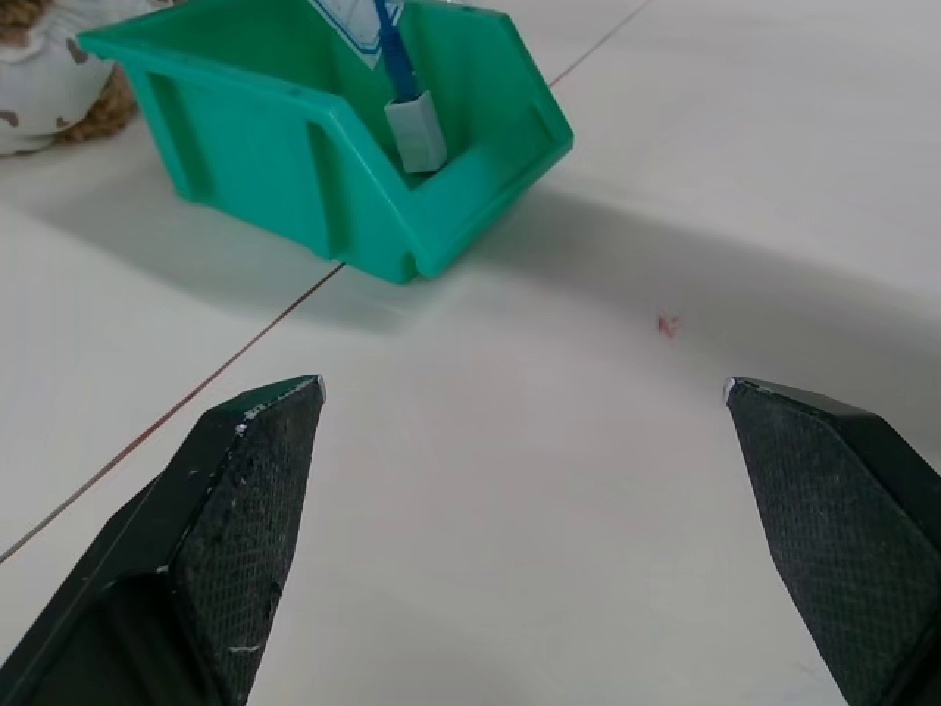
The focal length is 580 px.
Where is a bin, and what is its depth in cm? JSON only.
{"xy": [368, 175], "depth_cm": 19.9}
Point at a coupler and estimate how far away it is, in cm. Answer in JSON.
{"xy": [416, 130], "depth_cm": 28.3}
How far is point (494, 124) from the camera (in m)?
0.275
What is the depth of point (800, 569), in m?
0.079
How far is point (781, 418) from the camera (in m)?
0.085
